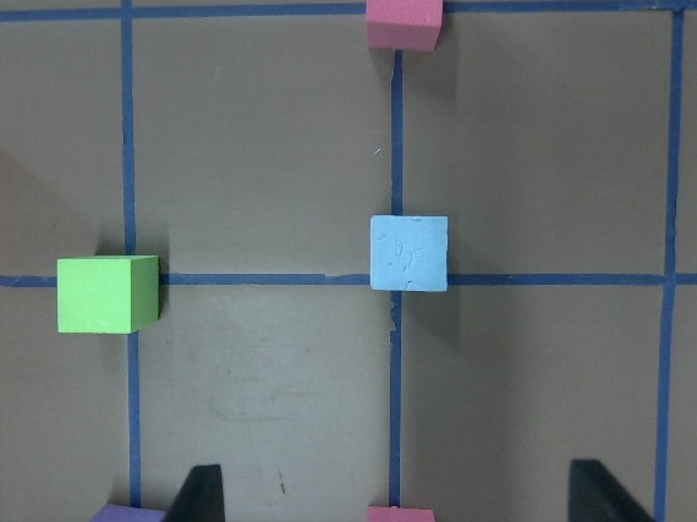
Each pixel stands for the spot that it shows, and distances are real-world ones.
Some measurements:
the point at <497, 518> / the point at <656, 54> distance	43 cm.
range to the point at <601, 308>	50 cm.
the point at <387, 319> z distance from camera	51 cm.
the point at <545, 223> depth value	50 cm.
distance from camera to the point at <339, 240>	51 cm.
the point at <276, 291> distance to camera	51 cm.
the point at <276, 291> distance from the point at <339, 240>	7 cm.
